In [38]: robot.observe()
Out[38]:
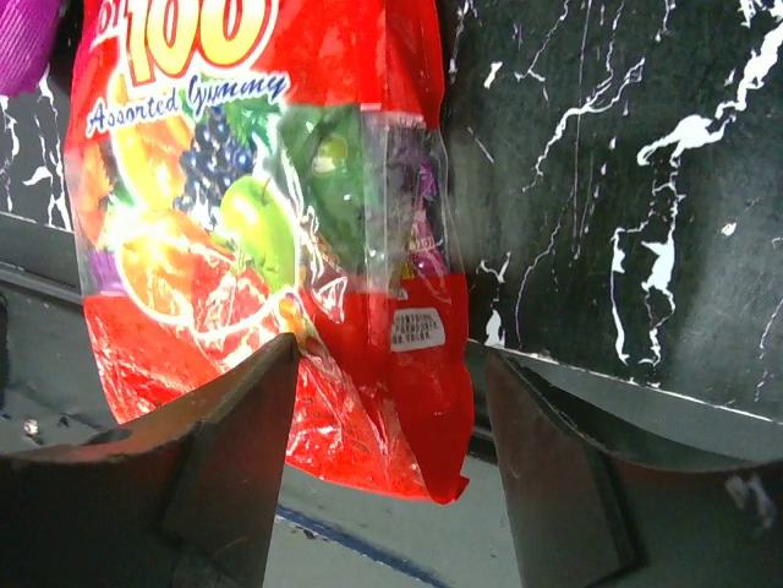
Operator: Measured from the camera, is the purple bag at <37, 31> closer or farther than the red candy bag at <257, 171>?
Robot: farther
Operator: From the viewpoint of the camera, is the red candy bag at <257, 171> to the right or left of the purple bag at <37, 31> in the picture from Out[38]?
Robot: right
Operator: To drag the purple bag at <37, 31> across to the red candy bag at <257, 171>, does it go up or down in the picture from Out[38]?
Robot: down
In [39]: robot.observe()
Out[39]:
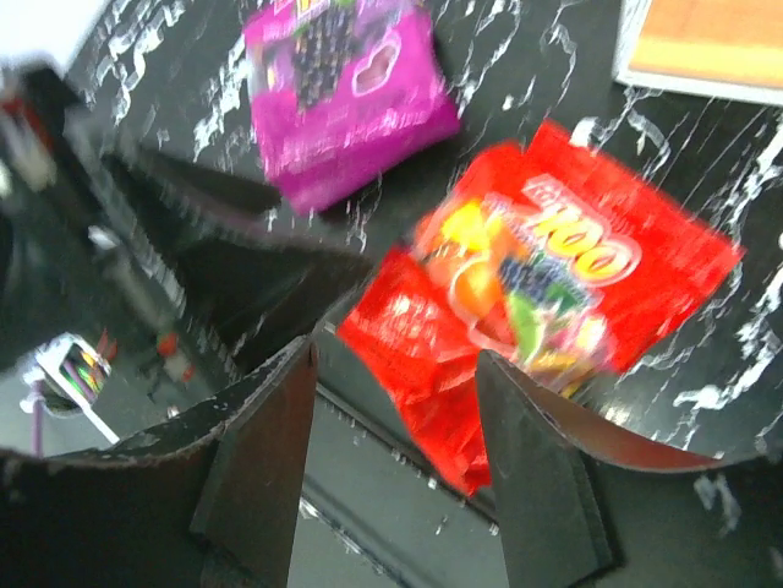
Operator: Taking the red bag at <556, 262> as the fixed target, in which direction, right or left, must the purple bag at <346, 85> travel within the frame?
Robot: right
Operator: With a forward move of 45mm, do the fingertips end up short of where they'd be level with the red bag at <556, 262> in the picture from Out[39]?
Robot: Yes
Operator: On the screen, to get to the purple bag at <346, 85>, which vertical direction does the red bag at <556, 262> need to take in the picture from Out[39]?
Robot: up
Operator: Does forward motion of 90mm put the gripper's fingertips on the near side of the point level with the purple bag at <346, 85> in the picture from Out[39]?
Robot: Yes
